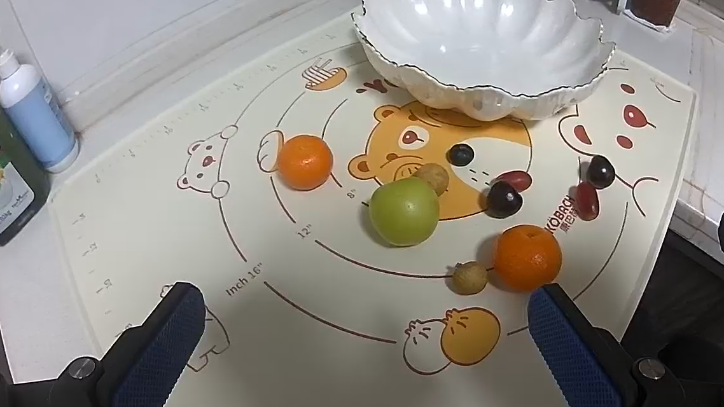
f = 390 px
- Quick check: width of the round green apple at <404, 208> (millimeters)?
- I'd estimate 47 mm.
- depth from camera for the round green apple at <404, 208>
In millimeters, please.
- Maybe 257 mm.
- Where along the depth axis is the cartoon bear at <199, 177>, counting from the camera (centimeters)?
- About 34.4 cm from the camera.
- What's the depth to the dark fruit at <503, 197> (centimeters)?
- The depth is 27.9 cm.
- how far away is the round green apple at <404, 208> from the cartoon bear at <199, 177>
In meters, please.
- I get 0.202 m.
